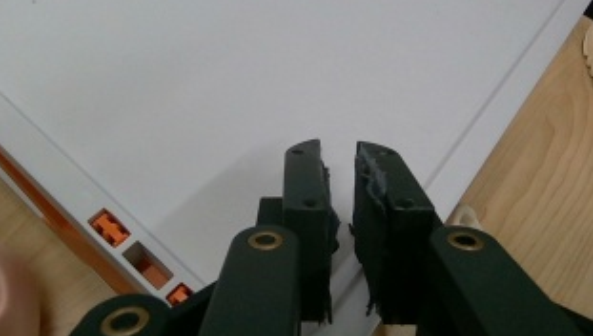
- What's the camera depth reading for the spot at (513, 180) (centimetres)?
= 34.4
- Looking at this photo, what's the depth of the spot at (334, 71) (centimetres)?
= 12.9
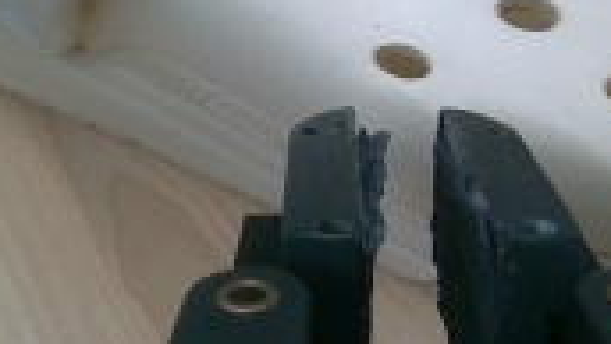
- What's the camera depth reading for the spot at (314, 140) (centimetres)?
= 9.7
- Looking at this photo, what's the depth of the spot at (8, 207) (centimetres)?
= 21.8
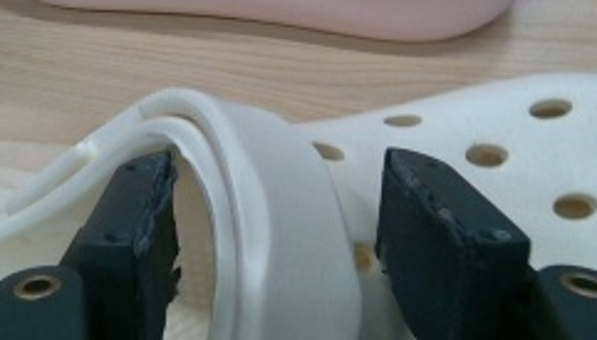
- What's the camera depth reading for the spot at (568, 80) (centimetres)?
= 14.9
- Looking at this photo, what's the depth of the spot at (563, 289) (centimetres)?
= 7.3
